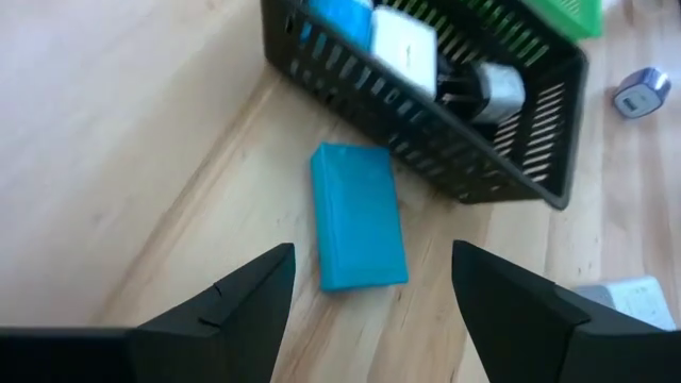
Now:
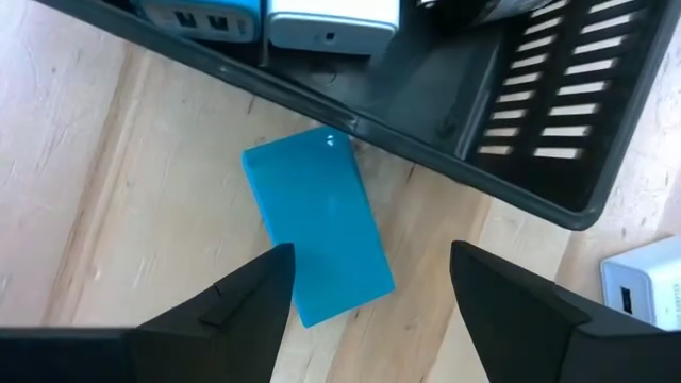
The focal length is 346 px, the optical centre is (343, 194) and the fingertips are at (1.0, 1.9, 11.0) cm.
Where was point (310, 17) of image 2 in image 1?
[392, 66]
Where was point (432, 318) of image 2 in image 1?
[456, 314]
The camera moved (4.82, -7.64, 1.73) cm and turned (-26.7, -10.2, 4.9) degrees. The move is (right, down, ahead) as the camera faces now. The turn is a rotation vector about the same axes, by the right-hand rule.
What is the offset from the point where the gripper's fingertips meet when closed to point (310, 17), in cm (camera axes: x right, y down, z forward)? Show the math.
Match in image 1: (392, 66)
Lens distortion: small
Corrected for the turn = (392, 66) rotated by (26.7, 10.2, -4.9) degrees = (466, -202)
Disparity in y = -202 − 17 = -219 px
Pixels from centre = -202 − 194 = -396 px
Depth = (focal length × move down − pixels from centre × move ahead) ÷ disparity = (346 × (-7.64) − (-396) × 1.73) ÷ (-219) = (-2643.44 − (-685.08)) ÷ (-219) = -1958.36 ÷ (-219) = 8.9 cm
Right of the camera = (x − centre x) × depth ÷ focal length = (310 − 343) × 8.9 ÷ 346 = -0.8 cm
Down from the camera = (y − centre y) × depth ÷ focal length = (17 − 194) × 8.9 ÷ 346 = -4.6 cm
From the fingertips = (right, down, depth) − fingertips = (-0.8, -4.6, 8.9) − (1.0, 1.9, 11.0) = (-1.8, -6.5, -2.1) cm
Is that point where the fingertips would close? no
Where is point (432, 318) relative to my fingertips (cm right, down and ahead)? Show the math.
Match in image 1: (456, 314)
Lens distortion: small
Corrected for the turn = (456, 314) rotated by (26.7, 10.2, -4.9) degrees = (527, 137)
Disparity in y = 137 − 318 = -181 px
Pixels from centre = 137 − 194 = -57 px
Depth = (focal length × move down − pixels from centre × move ahead) ÷ disparity = (346 × (-7.64) − (-57) × 1.73) ÷ (-181) = (-2643.44 − (-98.61)) ÷ (-181) = -2544.83 ÷ (-181) = 14.1 cm
Right of the camera = (x − centre x) × depth ÷ focal length = (432 − 343) × 14.1 ÷ 346 = 3.6 cm
Down from the camera = (y − centre y) × depth ÷ focal length = (318 − 194) × 14.1 ÷ 346 = 5.1 cm
From the fingertips = (right, down, depth) − fingertips = (3.6, 5.1, 14.1) − (1.0, 1.9, 11.0) = (2.6, 3.2, 3.1) cm
Is that point where the fingertips would close? no
